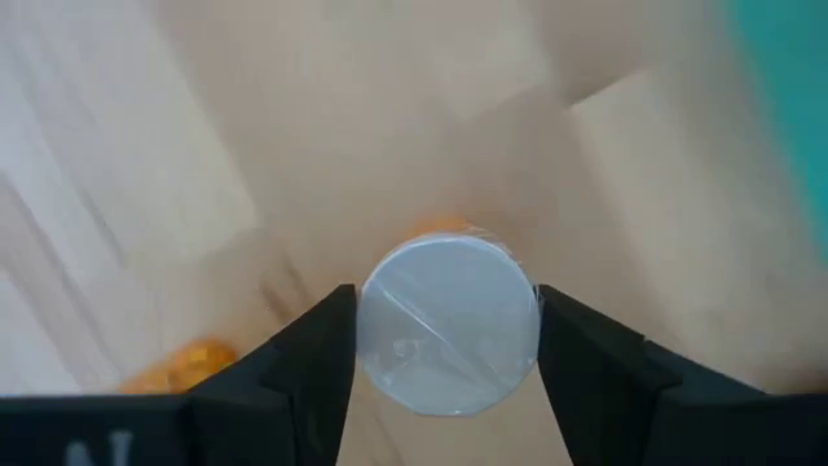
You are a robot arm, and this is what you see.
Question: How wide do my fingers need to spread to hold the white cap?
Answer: 39 mm

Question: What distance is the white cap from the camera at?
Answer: 87 mm

